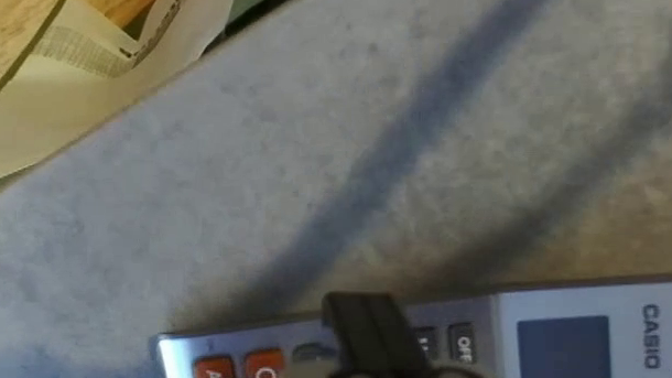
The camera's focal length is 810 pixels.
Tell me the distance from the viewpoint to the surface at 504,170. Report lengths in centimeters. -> 23.0
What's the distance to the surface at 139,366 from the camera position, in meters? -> 0.228
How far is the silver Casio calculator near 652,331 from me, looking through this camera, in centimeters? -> 22.2
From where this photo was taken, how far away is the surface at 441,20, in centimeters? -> 21.9
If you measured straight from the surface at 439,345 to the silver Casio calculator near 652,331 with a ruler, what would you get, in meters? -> 0.054
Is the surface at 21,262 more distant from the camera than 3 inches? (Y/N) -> Y
